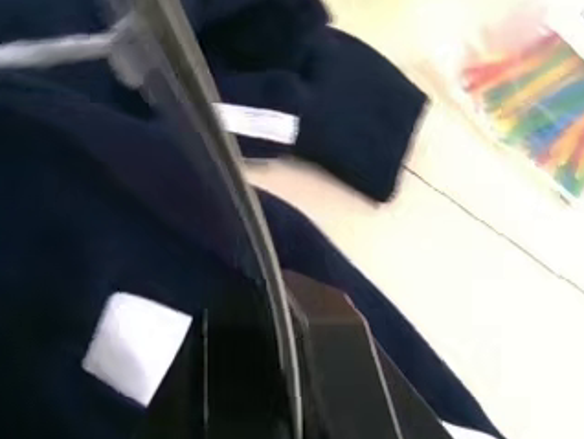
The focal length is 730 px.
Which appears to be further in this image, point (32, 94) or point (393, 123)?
point (393, 123)

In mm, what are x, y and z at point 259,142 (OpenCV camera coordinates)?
(-11, -24, 235)

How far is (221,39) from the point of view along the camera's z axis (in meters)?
0.26

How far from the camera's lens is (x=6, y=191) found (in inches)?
6.35

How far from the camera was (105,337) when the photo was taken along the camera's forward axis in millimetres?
142

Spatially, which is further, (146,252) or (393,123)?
(393,123)

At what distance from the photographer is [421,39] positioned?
14.87 inches

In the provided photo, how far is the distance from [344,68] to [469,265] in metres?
0.08

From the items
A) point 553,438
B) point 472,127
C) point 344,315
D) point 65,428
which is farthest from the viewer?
point 472,127

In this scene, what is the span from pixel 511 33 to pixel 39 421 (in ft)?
1.22

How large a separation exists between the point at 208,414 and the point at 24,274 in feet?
0.32

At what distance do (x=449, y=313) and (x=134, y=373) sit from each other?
12.4 cm

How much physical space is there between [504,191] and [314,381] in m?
0.25

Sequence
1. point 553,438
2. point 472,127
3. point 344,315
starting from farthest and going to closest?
1. point 472,127
2. point 553,438
3. point 344,315

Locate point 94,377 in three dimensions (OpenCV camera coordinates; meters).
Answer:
(-0.039, 0.031, 0.138)

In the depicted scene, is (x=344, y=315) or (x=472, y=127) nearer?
(x=344, y=315)

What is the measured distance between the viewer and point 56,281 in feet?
0.49

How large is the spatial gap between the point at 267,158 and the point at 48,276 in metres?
0.11

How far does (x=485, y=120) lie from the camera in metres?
0.34

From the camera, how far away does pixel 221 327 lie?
7.5cm

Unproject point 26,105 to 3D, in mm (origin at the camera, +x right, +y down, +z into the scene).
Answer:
(-63, -27, 169)

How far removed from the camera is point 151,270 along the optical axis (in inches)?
6.32

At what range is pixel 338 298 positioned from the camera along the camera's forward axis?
0.08m
